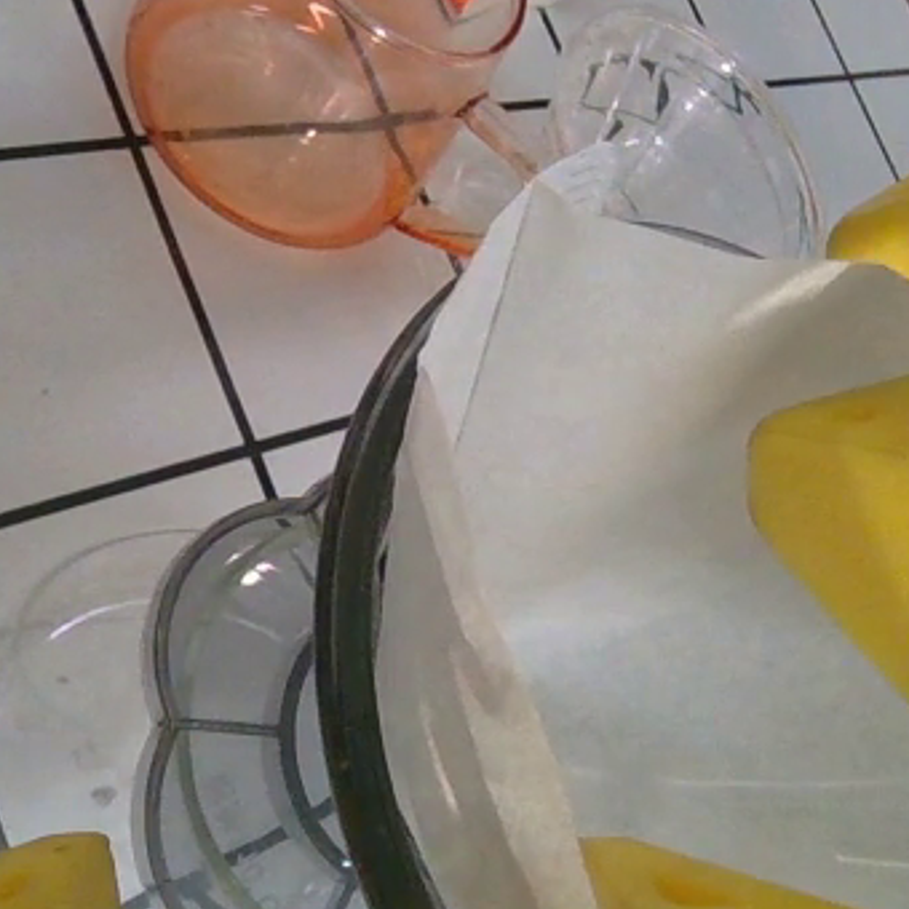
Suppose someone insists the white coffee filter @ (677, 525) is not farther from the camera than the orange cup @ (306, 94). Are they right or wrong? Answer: Right.
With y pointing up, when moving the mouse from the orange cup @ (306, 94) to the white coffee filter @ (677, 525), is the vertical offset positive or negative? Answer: Negative.
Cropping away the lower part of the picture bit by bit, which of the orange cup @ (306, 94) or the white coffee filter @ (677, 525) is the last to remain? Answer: The orange cup.
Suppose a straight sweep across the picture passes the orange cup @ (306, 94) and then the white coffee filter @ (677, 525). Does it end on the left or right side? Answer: Right.
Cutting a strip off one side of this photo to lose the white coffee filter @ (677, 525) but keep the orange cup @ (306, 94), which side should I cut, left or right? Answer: Right.
